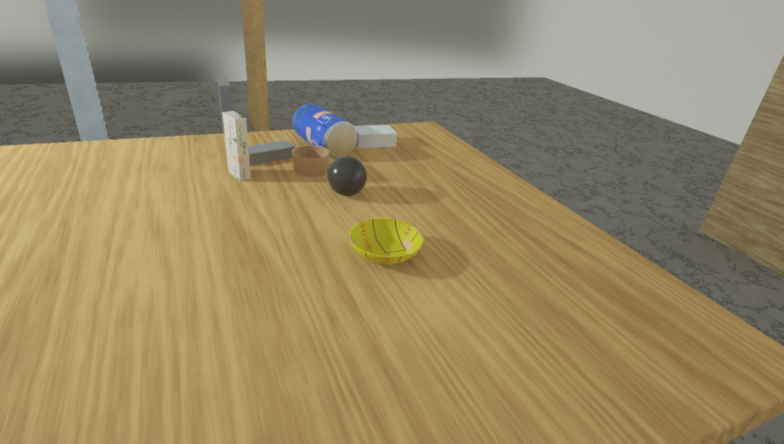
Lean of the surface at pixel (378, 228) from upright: 40 deg
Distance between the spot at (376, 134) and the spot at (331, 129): 5 inches
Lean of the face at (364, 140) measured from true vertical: 0 deg
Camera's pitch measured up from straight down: 61 deg
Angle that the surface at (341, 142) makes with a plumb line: 0 deg
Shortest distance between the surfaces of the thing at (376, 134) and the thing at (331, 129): 1 inch
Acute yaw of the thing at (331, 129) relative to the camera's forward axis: 39 deg
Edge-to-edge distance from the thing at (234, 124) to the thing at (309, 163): 3 inches
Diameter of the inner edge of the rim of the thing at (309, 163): 2 inches
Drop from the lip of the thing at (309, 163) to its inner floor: 1 inch
